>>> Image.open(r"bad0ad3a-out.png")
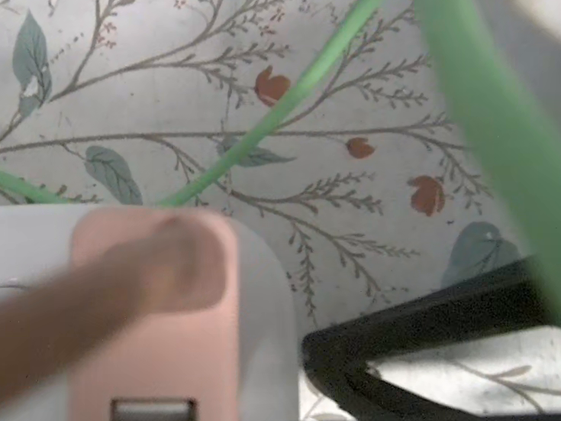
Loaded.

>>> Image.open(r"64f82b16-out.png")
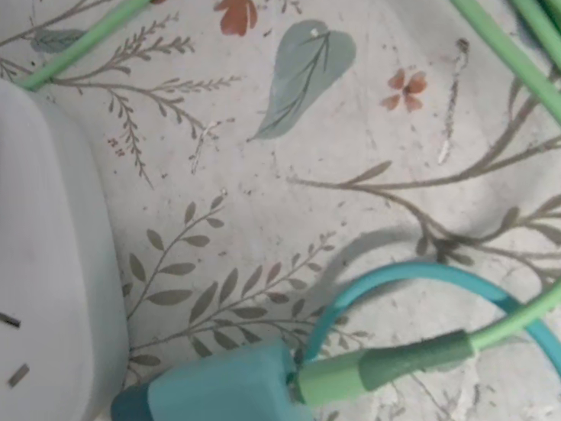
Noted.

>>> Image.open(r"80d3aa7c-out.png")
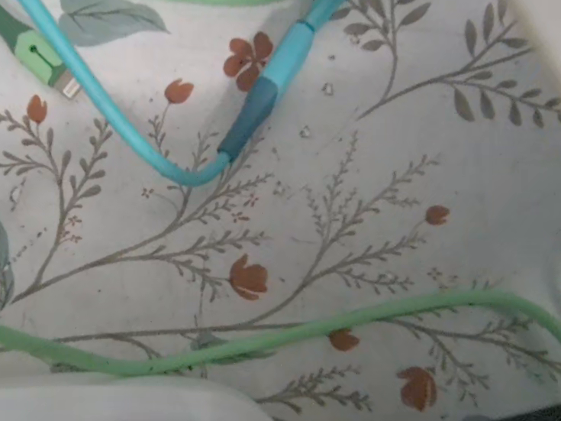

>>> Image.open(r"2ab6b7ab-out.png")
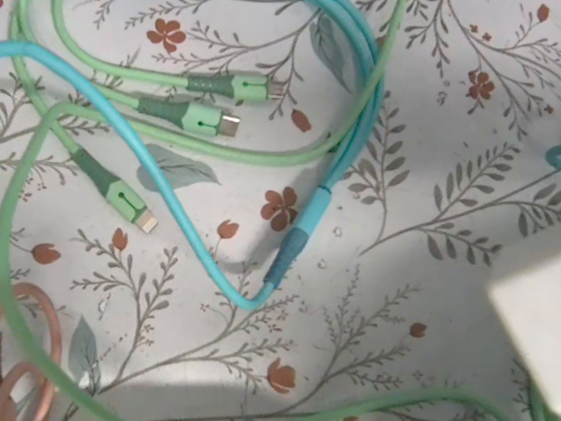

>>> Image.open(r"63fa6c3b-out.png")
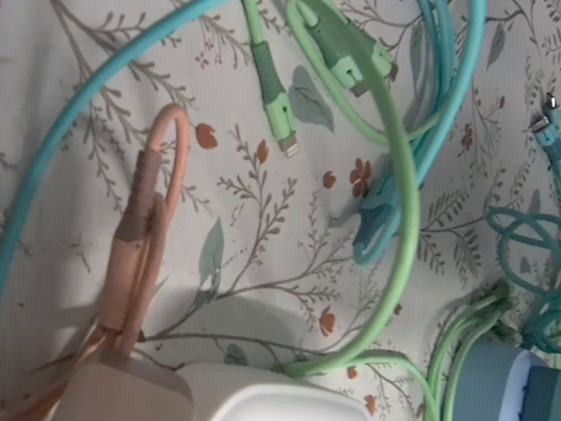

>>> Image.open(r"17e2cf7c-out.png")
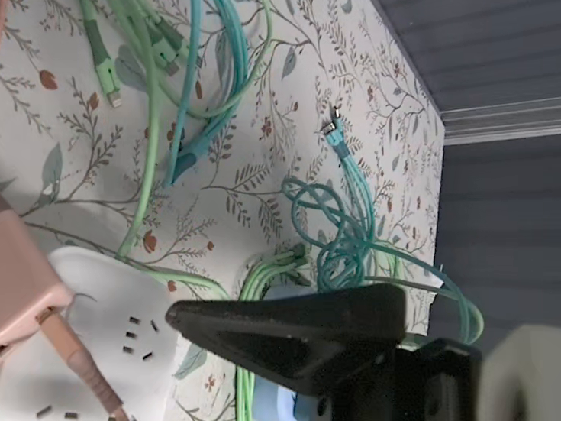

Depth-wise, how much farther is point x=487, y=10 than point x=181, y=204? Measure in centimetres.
37.8 cm
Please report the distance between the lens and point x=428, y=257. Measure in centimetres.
80.6 cm
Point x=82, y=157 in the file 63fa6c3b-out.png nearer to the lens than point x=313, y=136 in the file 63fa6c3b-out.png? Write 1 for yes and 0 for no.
1
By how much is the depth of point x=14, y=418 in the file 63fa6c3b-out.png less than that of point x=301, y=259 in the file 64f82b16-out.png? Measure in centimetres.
3.8 cm
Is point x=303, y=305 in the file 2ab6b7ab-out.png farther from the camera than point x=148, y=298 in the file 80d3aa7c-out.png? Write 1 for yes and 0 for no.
1
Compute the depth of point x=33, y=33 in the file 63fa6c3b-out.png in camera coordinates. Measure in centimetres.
12.3 cm
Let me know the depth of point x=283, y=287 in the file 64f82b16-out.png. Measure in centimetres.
14.7 cm
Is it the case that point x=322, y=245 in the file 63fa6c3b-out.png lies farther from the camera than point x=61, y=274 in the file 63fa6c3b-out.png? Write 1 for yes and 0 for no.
1
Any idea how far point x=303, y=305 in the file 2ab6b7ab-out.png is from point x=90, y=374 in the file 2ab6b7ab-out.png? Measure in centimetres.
8.4 cm
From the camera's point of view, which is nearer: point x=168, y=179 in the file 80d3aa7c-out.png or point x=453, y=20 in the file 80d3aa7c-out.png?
Point x=168, y=179 in the file 80d3aa7c-out.png
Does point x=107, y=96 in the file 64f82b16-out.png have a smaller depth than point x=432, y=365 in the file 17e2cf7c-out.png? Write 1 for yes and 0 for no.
1
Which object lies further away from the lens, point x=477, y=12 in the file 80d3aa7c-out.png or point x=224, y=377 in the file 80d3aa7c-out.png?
Point x=477, y=12 in the file 80d3aa7c-out.png
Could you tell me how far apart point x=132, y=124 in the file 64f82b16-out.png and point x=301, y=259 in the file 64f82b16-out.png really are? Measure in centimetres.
6.2 cm
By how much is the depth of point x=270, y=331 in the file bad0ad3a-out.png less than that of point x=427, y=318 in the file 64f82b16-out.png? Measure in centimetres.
2.0 cm
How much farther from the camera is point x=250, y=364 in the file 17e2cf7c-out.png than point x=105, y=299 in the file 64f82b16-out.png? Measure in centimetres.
6.8 cm
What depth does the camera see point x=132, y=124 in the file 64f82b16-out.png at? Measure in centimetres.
15.2 cm
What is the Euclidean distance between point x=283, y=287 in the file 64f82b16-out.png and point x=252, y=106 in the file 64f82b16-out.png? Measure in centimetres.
4.8 cm
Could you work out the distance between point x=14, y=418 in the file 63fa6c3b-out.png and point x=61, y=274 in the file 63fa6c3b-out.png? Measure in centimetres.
3.7 cm
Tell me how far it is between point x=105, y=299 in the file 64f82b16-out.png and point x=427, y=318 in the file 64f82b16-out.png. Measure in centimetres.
8.4 cm
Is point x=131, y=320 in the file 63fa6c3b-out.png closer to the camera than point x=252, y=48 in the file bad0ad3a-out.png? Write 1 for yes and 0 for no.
1
